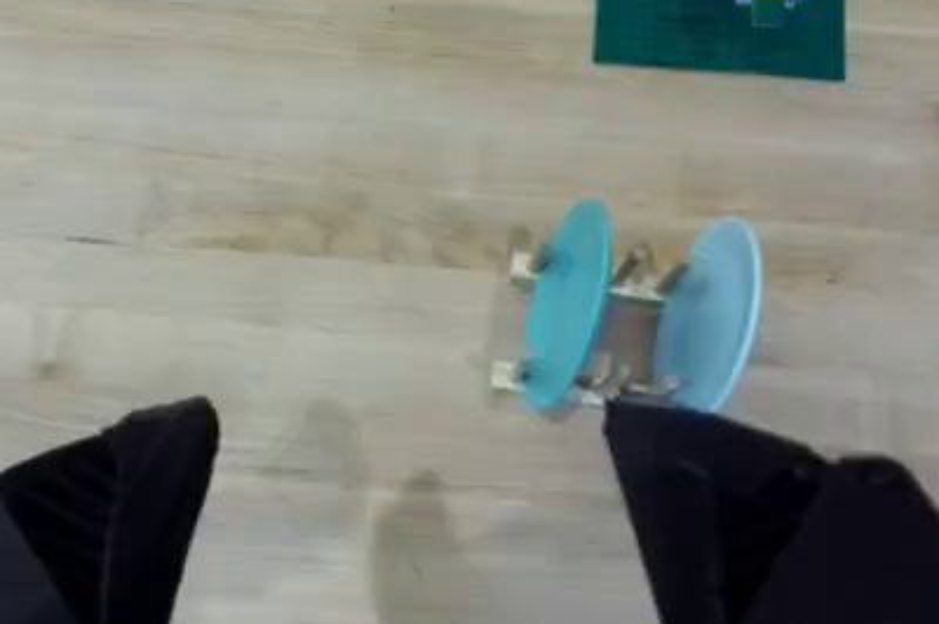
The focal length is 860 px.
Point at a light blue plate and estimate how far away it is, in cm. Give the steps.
Location: (569, 299)
Opposite edges: (545, 408), (590, 200)
Size in pixels = √((590 - 545)² + (408 - 200)²) = 213 px
Physical size ≈ 11.0 cm
Distance = focal length · physical size / size in pixels = 860 · 11.0 / 213 = 44.4 cm
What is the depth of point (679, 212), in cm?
53.3
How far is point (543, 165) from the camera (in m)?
0.543
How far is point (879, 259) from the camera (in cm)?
52.3
